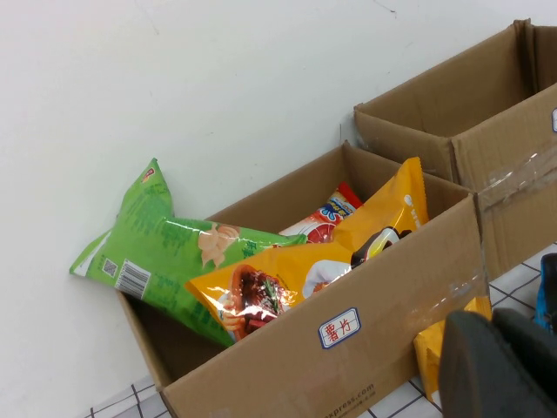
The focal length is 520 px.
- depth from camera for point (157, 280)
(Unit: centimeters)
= 49.7
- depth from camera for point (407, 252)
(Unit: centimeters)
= 43.8
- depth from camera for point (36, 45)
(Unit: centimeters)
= 47.1
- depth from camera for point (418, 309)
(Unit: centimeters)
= 46.9
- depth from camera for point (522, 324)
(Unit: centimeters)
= 10.3
